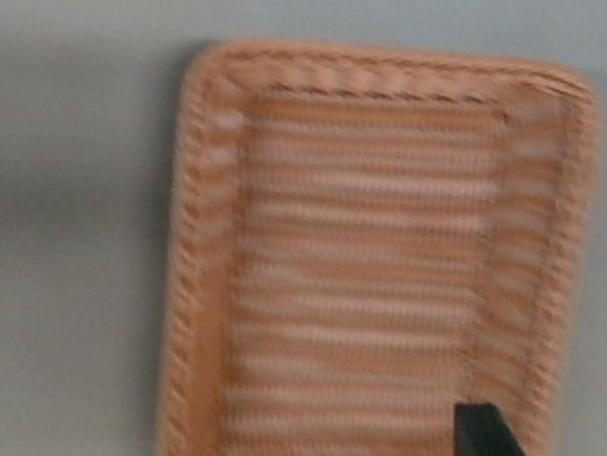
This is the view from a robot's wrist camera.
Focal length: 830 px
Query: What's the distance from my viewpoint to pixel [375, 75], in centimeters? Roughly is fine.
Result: 50cm
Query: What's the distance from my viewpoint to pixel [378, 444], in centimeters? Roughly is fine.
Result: 61cm
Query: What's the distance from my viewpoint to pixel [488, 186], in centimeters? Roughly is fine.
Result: 55cm
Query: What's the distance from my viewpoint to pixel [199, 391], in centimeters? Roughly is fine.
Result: 55cm
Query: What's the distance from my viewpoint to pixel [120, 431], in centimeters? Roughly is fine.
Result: 59cm
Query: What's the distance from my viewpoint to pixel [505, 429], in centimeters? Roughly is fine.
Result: 14cm
